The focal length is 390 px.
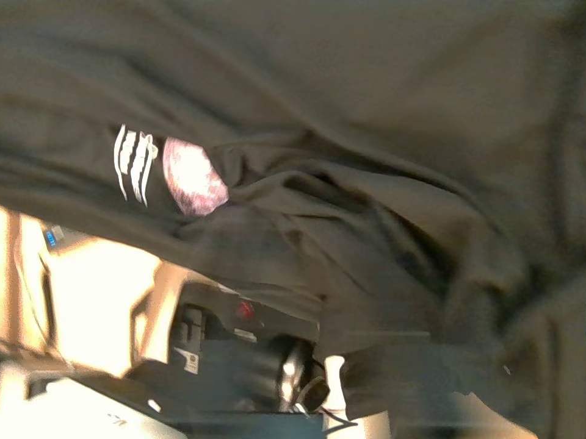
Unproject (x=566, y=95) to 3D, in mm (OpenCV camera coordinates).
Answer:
(120, -55, 179)

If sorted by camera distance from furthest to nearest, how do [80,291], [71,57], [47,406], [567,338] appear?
[80,291] > [47,406] > [71,57] > [567,338]

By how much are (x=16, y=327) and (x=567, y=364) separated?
1.563m

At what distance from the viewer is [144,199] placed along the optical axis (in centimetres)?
27.2

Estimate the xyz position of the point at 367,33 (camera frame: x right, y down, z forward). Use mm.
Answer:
(36, -91, 194)

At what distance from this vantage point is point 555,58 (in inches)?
6.96

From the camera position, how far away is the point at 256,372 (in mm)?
696

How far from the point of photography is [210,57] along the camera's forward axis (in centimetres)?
22.7

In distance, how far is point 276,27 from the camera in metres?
0.211

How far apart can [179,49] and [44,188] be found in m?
0.163

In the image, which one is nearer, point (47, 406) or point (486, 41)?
point (486, 41)

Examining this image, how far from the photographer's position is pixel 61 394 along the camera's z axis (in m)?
0.419

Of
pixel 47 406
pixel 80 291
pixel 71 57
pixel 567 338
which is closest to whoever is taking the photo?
pixel 567 338

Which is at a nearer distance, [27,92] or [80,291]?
[27,92]

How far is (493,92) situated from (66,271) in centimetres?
124.1

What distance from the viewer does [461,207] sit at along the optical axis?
19.0 cm

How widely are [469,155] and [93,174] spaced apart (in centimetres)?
25.1

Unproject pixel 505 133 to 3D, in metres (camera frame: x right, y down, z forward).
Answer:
(0.098, -0.040, 0.187)

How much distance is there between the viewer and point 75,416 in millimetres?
393

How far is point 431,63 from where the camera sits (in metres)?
0.187

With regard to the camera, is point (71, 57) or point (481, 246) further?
point (71, 57)

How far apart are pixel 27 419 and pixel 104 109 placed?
339mm
